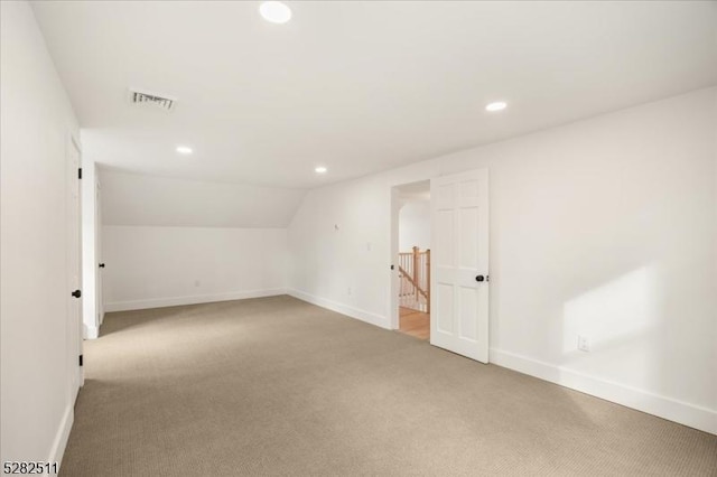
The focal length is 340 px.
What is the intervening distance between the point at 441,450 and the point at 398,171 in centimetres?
365

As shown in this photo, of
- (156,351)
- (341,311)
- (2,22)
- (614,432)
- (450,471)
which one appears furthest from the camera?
(341,311)

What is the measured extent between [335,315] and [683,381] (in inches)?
177

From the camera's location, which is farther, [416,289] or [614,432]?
[416,289]

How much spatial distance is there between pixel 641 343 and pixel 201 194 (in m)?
6.58

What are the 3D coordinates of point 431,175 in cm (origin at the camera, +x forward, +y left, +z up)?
(449, -96, 83)

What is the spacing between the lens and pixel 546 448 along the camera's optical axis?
7.38ft

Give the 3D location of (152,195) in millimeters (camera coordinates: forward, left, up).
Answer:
(6059, 3639, 763)

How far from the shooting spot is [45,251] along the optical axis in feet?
6.13

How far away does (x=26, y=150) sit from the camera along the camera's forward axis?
1.58 meters

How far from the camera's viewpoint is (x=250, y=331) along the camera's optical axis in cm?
504

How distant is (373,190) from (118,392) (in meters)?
4.03

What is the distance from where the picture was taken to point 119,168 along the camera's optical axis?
514 cm

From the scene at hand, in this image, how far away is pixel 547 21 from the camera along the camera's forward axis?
1.67 meters

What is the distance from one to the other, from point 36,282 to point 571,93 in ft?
11.4

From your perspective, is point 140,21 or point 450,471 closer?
point 140,21

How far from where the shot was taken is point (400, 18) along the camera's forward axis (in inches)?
64.5

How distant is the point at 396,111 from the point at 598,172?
72.6 inches

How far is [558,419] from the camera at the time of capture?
2.60 metres

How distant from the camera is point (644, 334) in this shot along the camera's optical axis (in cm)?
270

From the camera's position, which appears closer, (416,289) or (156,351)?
(156,351)

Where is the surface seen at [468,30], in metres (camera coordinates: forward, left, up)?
(1.73, -0.56, 1.05)

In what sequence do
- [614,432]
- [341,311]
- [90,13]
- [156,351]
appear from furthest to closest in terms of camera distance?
[341,311] > [156,351] > [614,432] > [90,13]
